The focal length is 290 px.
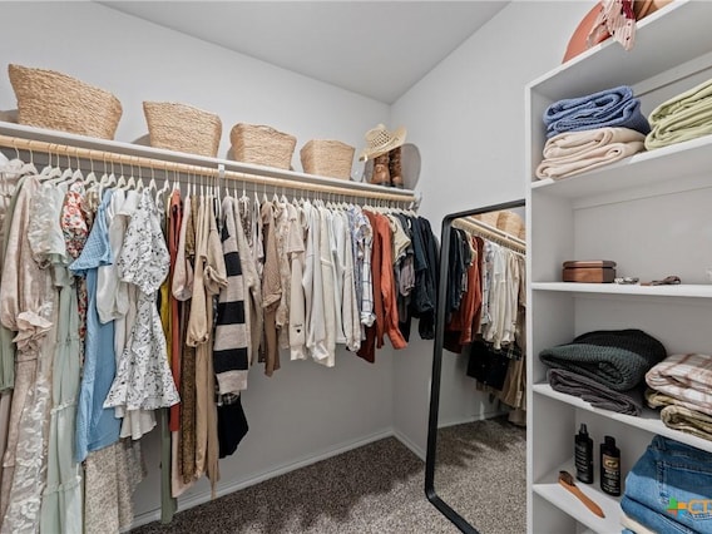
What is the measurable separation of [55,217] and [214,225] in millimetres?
503

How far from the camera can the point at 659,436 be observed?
81 centimetres

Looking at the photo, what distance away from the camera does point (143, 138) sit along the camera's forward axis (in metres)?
1.68

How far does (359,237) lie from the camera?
61.7 inches

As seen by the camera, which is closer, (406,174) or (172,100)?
(172,100)

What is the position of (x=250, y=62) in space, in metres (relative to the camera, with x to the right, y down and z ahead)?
(-0.68, -1.33, 1.94)

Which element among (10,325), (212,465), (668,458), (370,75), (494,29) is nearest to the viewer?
(668,458)

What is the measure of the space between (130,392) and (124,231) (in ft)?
2.05

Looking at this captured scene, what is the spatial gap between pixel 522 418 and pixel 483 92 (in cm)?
167

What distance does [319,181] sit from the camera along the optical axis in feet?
5.91

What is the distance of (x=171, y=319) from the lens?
1276mm

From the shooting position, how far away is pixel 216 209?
142 cm

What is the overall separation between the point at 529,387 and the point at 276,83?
2275 millimetres

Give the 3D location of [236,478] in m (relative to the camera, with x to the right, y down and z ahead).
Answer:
(-0.72, 1.29, 1.83)

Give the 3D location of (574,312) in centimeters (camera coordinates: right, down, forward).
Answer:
(89, 19, 114)

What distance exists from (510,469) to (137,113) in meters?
2.57

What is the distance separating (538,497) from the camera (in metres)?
1.03

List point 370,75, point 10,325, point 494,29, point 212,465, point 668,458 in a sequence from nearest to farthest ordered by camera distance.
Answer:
1. point 668,458
2. point 10,325
3. point 212,465
4. point 494,29
5. point 370,75

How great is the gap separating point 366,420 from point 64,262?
6.59ft

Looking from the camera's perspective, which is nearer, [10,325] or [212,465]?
[10,325]

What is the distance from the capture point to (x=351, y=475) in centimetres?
188

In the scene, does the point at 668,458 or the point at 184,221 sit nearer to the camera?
the point at 668,458

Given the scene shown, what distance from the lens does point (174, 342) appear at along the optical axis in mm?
1262
